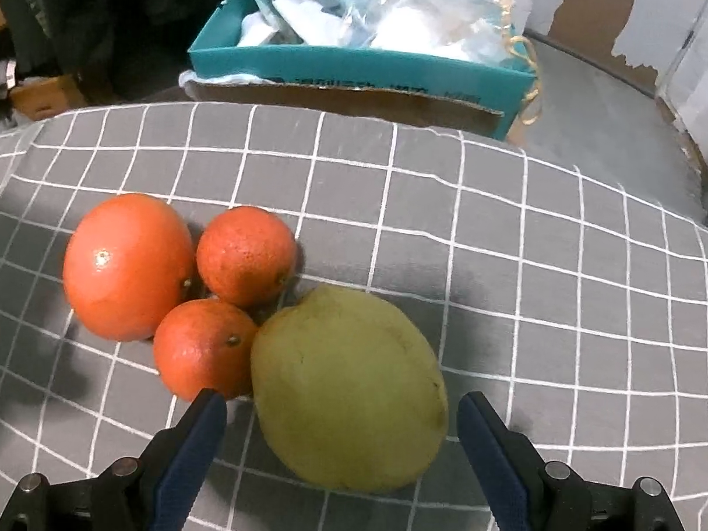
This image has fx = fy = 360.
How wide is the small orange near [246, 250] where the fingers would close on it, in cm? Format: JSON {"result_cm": 4.2}
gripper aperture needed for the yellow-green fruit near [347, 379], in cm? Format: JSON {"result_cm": 6.2}
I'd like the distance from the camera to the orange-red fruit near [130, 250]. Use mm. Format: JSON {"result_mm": 120}
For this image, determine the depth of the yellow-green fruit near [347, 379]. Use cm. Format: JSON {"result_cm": 10.4}
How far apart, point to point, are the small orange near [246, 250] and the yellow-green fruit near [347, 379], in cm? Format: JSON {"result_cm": 6.9}
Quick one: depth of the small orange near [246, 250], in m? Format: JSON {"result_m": 0.140}
